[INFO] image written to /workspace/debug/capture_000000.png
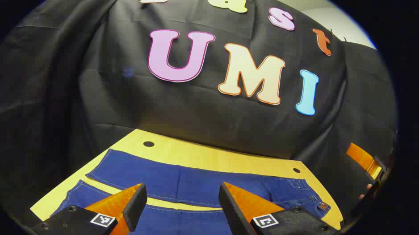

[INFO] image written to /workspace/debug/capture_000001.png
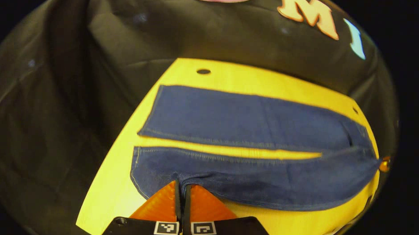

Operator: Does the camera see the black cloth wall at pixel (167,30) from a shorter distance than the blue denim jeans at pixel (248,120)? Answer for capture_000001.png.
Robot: No
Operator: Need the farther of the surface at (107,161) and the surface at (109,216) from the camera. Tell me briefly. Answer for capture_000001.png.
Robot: The surface at (107,161), by depth.
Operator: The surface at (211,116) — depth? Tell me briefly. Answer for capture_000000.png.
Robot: Maybe 22 in.
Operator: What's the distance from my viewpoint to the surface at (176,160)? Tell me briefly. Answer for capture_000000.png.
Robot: That's 18 in.
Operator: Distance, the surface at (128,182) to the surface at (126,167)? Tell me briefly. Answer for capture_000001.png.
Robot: The distance is about 1 in.
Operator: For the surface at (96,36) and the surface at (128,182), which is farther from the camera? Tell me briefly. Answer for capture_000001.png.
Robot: The surface at (96,36), I'd say.
